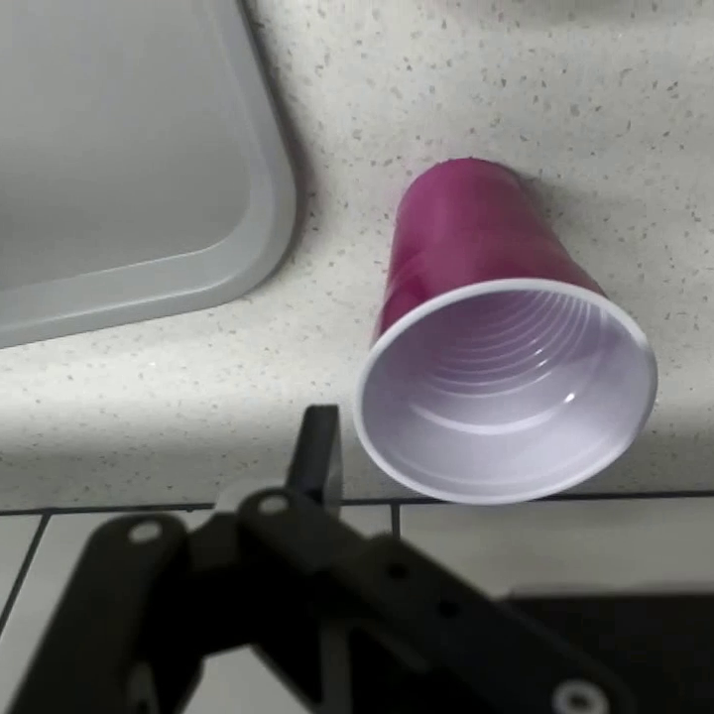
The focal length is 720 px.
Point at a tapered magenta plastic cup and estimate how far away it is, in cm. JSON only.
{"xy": [509, 370], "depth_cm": 27.3}
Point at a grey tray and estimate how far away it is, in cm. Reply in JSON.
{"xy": [38, 194], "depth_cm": 29.5}
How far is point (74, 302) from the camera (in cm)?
31.8
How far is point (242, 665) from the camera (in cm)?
35.6
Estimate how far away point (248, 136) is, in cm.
27.4
